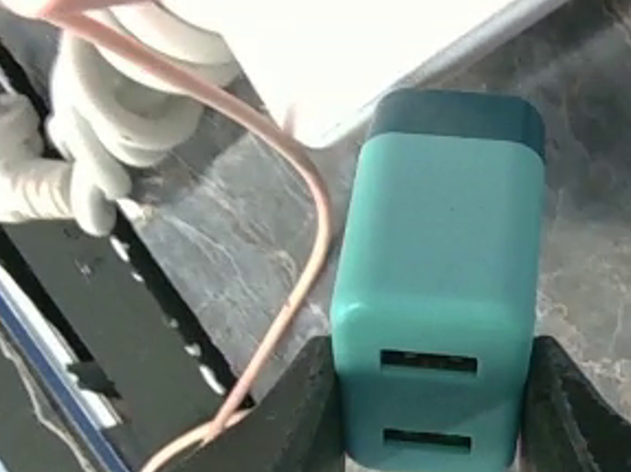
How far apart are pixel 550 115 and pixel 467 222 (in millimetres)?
53

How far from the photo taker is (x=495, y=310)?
11.5cm

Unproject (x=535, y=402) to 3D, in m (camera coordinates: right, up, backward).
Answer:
(0.027, -0.020, -0.113)

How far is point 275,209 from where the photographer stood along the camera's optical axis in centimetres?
21.7

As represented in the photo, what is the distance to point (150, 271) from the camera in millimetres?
253

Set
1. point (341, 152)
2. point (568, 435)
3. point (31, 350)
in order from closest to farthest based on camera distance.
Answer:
point (568, 435)
point (341, 152)
point (31, 350)

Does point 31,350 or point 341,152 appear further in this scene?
point 31,350

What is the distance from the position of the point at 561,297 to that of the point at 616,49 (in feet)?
0.17

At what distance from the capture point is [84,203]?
0.22 m

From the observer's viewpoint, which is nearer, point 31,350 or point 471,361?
point 471,361

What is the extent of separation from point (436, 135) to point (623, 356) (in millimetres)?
69

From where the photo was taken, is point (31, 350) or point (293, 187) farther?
point (31, 350)

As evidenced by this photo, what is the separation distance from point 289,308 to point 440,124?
94 mm

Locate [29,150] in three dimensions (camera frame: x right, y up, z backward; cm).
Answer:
(-6.8, 2.1, -24.4)

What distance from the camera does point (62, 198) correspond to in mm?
230

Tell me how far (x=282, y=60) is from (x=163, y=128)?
0.154 feet

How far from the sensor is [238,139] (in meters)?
0.22

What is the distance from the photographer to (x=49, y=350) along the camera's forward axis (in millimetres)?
292

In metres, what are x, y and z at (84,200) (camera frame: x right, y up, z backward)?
(-0.050, 0.008, -0.221)

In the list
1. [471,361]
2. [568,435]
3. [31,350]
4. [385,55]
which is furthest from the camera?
[31,350]

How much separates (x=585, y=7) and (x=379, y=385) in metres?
0.08

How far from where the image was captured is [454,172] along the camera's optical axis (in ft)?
0.43

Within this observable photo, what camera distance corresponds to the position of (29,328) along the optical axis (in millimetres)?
294
